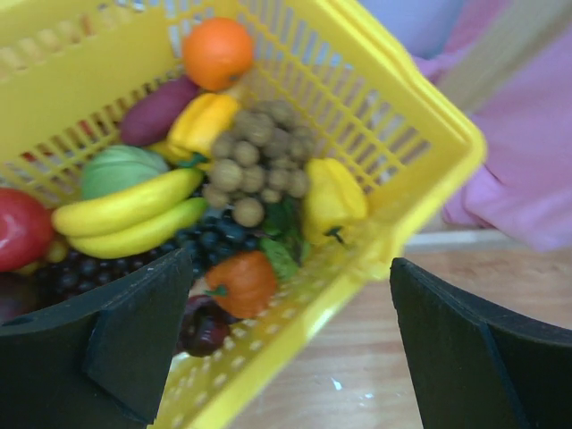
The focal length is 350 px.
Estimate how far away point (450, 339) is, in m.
0.091
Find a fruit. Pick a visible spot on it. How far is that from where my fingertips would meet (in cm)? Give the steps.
Where the fingertips would meet: at (289, 261), depth ≈ 14.9 cm
Fruit: at (219, 45), depth ≈ 34.7 cm
Forward = object depth - fingertip depth = 34.7 - 14.9 = 19.8 cm
Right of the fingertips ≈ -7.1 cm
Down from the fingertips ≈ -19.1 cm
Straight-line distance = √(forward² + right² + down²) = √(19.8² + (-7.1)² + (-19.1)²) = 28.4 cm
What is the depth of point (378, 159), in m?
0.369
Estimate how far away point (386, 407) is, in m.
0.423
